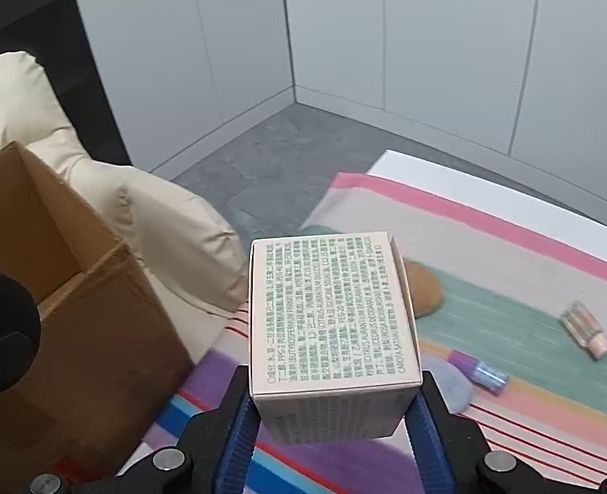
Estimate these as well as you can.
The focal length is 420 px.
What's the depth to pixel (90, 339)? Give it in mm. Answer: 263 millimeters
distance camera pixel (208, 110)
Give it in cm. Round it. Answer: 138 centimeters
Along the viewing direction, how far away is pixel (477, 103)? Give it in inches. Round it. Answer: 45 inches
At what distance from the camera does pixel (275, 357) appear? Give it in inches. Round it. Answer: 4 inches
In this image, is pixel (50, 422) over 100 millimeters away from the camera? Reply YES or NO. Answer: YES
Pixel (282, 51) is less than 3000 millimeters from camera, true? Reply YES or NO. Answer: YES
